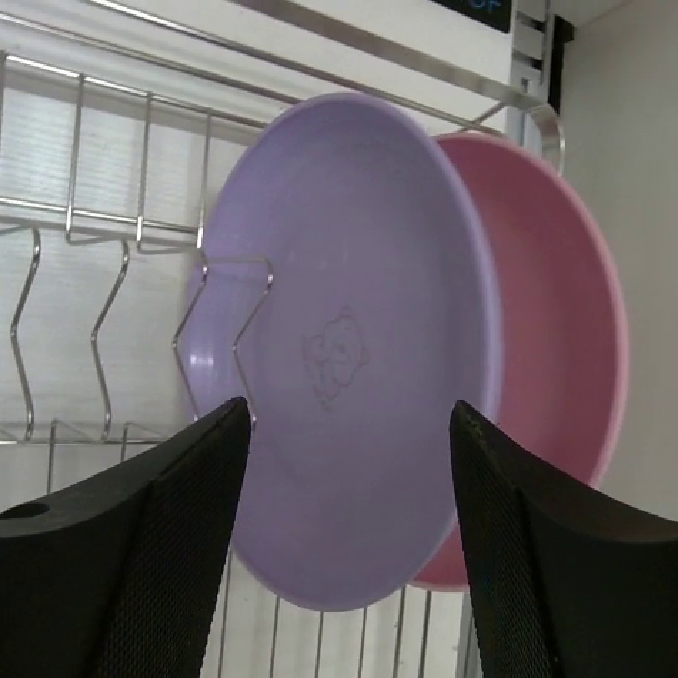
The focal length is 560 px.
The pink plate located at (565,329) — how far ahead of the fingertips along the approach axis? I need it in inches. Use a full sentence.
The remaining forward travel before the fingers are even with the pink plate located at (565,329) is 2.2 in.
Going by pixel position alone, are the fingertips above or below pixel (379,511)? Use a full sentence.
In the picture, the fingertips are above pixel (379,511).
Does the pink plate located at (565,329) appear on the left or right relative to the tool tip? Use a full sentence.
Relative to the gripper, the pink plate located at (565,329) is on the right.
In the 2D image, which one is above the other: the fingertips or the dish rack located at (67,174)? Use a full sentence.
In the 2D image, the dish rack located at (67,174) is above the fingertips.
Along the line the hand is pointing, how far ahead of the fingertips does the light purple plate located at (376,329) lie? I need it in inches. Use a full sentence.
Along the gripper's pointing direction, the light purple plate located at (376,329) lies ahead of the fingertips by 2.5 in.
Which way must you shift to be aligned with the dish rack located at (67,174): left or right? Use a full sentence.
Compared with the jaws, the dish rack located at (67,174) is off to the left.
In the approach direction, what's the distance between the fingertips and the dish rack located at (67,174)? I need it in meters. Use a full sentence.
The dish rack located at (67,174) lies ahead of the gripper tips, along the gripper axis, by 0.157 m.
